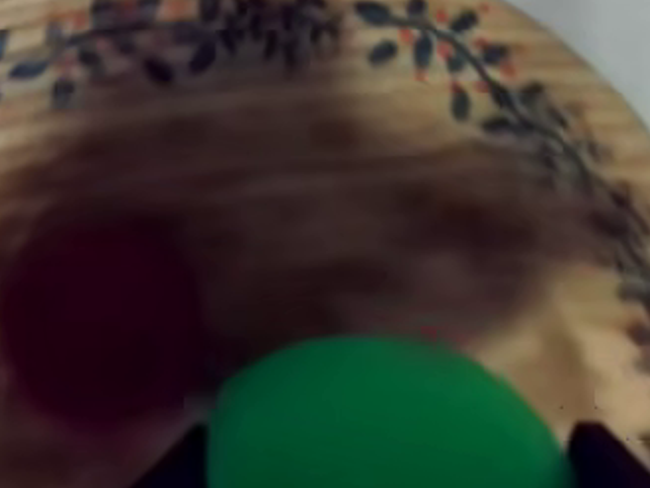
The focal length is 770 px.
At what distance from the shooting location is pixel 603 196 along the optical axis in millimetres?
191

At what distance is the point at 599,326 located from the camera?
203mm

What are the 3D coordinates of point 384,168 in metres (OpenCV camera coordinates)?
(0.014, -0.018, 0.184)

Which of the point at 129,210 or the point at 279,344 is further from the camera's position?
the point at 279,344

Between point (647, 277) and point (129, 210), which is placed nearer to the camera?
point (129, 210)

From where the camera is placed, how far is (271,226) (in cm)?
18.5

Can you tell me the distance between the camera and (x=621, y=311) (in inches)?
7.95

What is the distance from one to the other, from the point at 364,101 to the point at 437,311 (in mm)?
59

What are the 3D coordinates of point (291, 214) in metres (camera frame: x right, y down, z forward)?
(-0.008, -0.007, 0.185)

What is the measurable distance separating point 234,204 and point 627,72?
0.109 metres

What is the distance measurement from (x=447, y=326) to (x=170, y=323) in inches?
2.83

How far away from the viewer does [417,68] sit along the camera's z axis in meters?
0.176

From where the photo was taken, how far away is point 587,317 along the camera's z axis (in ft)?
0.663

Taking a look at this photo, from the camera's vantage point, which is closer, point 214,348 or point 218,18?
point 218,18

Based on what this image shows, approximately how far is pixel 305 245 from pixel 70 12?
0.079m

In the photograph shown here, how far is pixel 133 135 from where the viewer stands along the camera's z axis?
0.562 feet

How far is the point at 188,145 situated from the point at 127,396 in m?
0.063

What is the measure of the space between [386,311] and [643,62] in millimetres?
97

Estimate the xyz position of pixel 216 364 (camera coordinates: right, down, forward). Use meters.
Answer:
(-0.028, 0.031, 0.195)

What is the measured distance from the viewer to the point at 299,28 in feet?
0.556

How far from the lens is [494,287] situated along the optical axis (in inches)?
7.77
